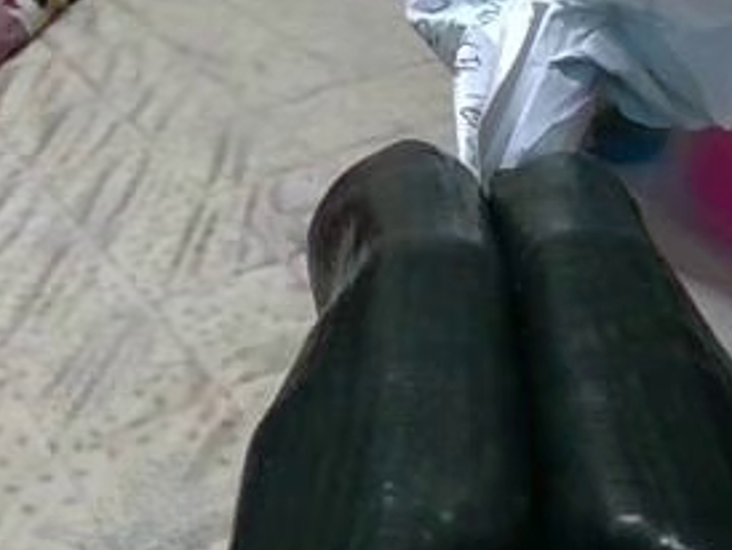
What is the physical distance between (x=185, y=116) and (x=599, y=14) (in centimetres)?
79.3

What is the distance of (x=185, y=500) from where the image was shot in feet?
1.896

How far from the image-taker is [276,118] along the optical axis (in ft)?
2.875

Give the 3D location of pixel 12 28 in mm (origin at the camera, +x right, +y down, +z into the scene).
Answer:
(-321, -224, 965)

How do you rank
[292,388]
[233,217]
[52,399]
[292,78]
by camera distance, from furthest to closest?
[292,78] > [233,217] > [52,399] > [292,388]

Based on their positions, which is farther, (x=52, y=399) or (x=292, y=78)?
(x=292, y=78)

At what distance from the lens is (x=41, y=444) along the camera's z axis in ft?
1.996

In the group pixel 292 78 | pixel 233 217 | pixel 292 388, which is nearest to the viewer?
pixel 292 388

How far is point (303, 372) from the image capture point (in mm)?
73

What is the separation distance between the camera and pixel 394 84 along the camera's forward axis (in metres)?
0.927

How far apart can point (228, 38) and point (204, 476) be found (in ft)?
1.690

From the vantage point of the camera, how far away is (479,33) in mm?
125

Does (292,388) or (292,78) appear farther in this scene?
(292,78)

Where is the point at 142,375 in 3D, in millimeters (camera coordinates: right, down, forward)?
(-131, 58, 650)

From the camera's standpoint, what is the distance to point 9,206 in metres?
0.781

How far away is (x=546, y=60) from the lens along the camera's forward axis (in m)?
0.113

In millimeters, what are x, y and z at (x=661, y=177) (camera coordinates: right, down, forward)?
(34, -11, 122)

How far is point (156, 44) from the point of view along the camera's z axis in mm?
976

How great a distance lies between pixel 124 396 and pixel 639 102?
0.557 meters

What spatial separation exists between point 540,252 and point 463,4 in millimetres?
60

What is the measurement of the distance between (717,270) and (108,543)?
0.482m

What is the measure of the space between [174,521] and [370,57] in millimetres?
521
